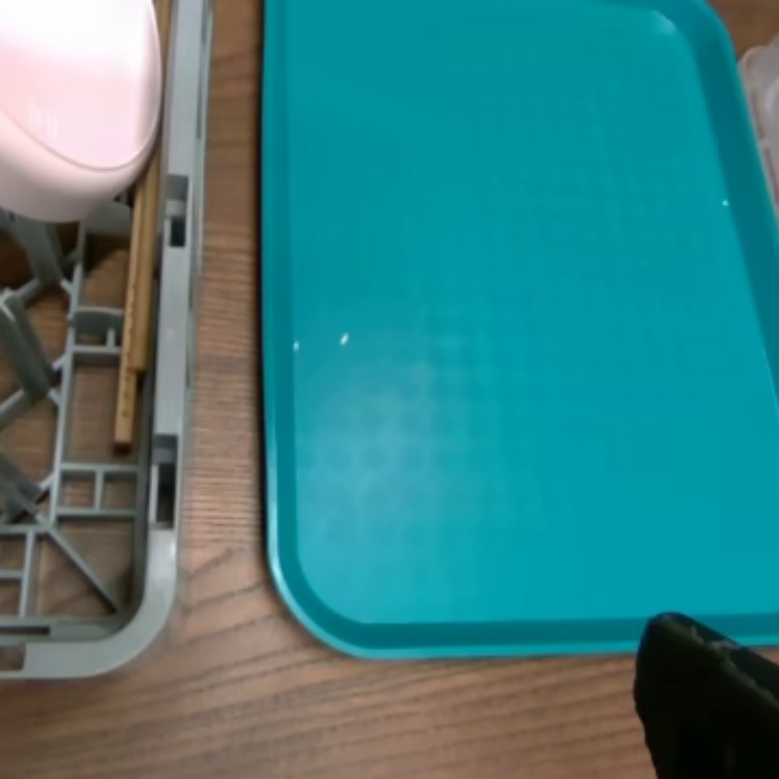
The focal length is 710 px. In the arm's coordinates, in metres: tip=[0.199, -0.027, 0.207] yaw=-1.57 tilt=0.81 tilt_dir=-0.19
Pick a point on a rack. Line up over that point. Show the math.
Rack: at (152, 585)
Spot straight below the gripper: (202, 636)
Offset right in the image ≈ -0.021 m
Offset up in the image ≈ 0.014 m
Image right, in the arm's axes = (cos(yaw), sin(yaw)) = (cos(-1.57), sin(-1.57)) = (0.001, -1.000)
Image up, in the arm's axes = (-sin(yaw), cos(yaw)) = (1.000, 0.001)
Move = offset right × image right + offset up × image up = -0.021 × (0.001, -1.000) + 0.014 × (1.000, 0.001) = (0.014, 0.021) m
New position = tip + move = (0.199, -0.027) + (0.014, 0.021) = (0.213, -0.006) m
Length of the move = √(0.014² + 0.021²) = 0.025 m
Lined up to begin with (within 0.02 m)? 0.025 ≥ 0.02, so no
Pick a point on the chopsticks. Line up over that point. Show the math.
Chopsticks: at (135, 282)
Spot straight below the gripper: (202, 636)
Offset right in the image ≈ -0.039 m
Offset up in the image ≈ 0.149 m
Image right, in the arm's axes = (cos(yaw), sin(yaw)) = (cos(-1.57), sin(-1.57)) = (0.001, -1.000)
Image up, in the arm's axes = (-sin(yaw), cos(yaw)) = (1.000, 0.001)
Move = offset right × image right + offset up × image up = -0.039 × (0.001, -1.000) + 0.149 × (1.000, 0.001) = (0.149, 0.039) m
New position = tip + move = (0.199, -0.027) + (0.149, 0.039) = (0.348, 0.012) m
Length of the move = √(0.149² + 0.039²) = 0.154 m
Lined up to begin with (within 0.02 m)? 0.154 ≥ 0.02, so no
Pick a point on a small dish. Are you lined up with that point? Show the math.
Small dish: at (55, 98)
Spot straight below the gripper: (202, 636)
Offset right in the image ≈ -0.067 m
Offset up in the image ≈ 0.179 m
Image right, in the arm's axes = (cos(yaw), sin(yaw)) = (cos(-1.57), sin(-1.57)) = (0.001, -1.000)
Image up, in the arm's axes = (-sin(yaw), cos(yaw)) = (1.000, 0.001)
Move = offset right × image right + offset up × image up = -0.067 × (0.001, -1.000) + 0.179 × (1.000, 0.001) = (0.179, 0.067) m
New position = tip + move = (0.199, -0.027) + (0.179, 0.067) = (0.378, 0.040) m
Length of the move = √(0.179² + 0.067²) = 0.191 m
Lined up (within 0.02 m)? 0.191 ≥ 0.02, so no
